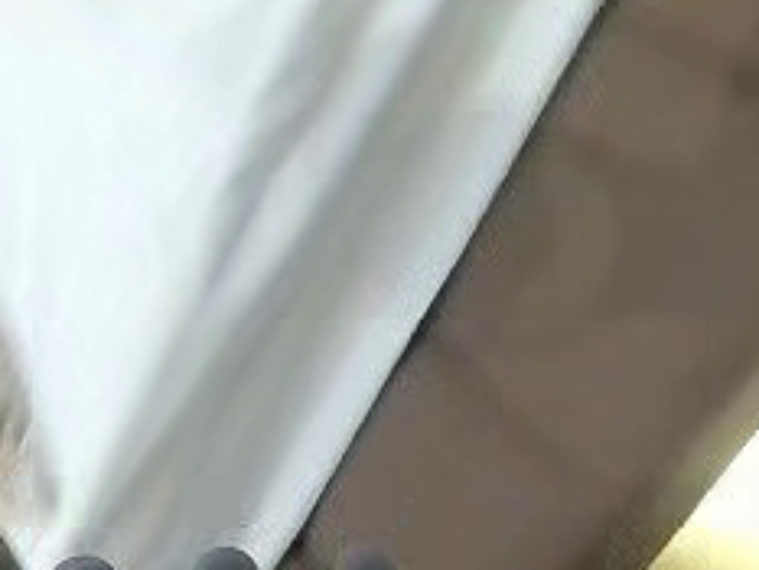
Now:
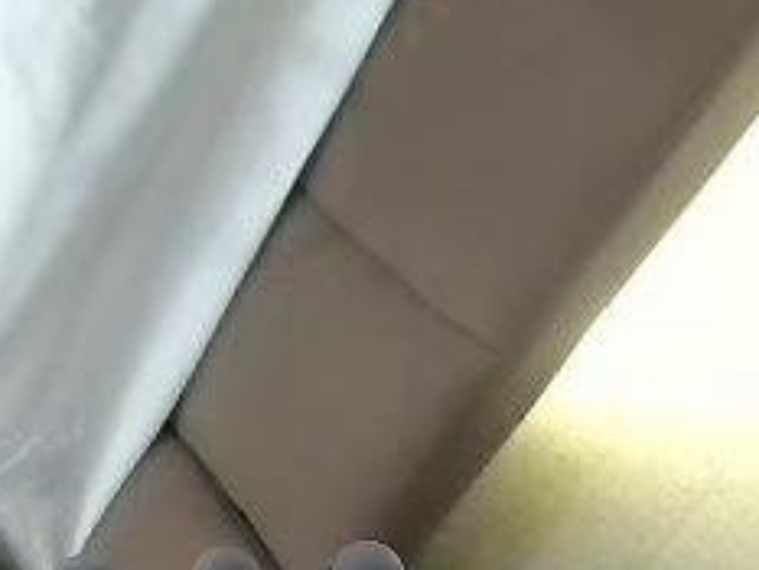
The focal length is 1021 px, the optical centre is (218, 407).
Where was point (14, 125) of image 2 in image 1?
[154, 287]
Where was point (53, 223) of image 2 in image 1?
[188, 372]
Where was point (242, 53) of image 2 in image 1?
[366, 213]
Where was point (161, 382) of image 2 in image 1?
[290, 513]
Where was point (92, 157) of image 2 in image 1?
[225, 313]
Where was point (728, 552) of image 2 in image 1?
out of view
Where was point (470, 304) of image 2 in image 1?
[600, 451]
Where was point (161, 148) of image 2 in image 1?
[289, 301]
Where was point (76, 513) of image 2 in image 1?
out of view
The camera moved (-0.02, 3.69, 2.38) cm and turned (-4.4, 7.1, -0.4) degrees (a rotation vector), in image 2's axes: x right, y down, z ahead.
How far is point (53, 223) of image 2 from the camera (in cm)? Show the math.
Same point in image 1: (188, 372)
Lens distortion: small
Without the rotation = (188, 372) rotated by (4.4, -7.1, 0.4) degrees = (60, 292)
Parallax in y = 292 − 223 = 69 px
Pixels from centre = 292 − 407 = -115 px
Depth = (focal length × move down − pixels from centre × move ahead) ÷ parallax = (1021 × 3.69 − (-115) × 2.38) ÷ 69 = (3767.49 − (-273.7)) ÷ 69 = 4041.19 ÷ 69 = 58.6 cm
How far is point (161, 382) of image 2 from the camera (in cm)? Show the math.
Same point in image 1: (290, 513)
Lens distortion: small
Without the rotation = (290, 513) rotated by (4.4, -7.1, 0.4) degrees = (163, 434)
Parallax in y = 434 − 382 = 52 px
Pixels from centre = 434 − 407 = 27 px
Depth = (focal length × move down − pixels from centre × move ahead) ÷ parallax = (1021 × 3.69 − 27 × 2.38) ÷ 52 = (3767.49 − 64.26) ÷ 52 = 3703.23 ÷ 52 = 71.2 cm
